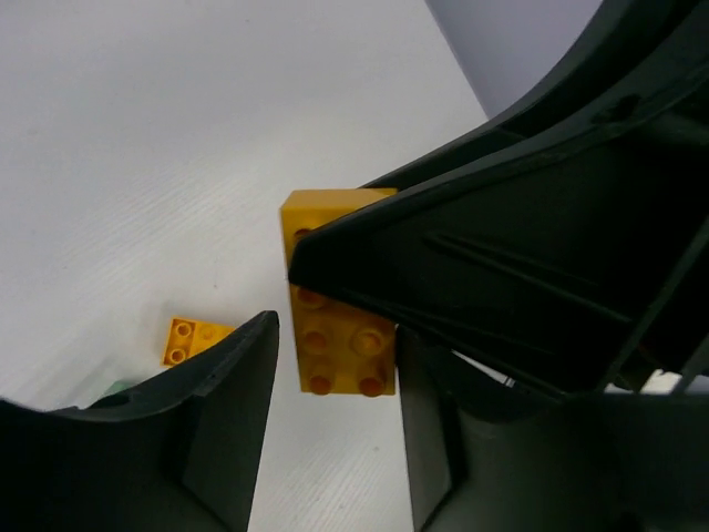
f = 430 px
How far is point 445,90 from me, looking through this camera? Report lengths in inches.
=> 18.9 in
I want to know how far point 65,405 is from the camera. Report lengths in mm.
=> 246 mm
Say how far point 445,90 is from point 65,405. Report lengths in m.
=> 0.453 m
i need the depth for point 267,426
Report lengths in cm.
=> 31.5 cm
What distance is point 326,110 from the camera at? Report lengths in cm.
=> 37.8 cm
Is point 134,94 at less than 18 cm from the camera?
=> no
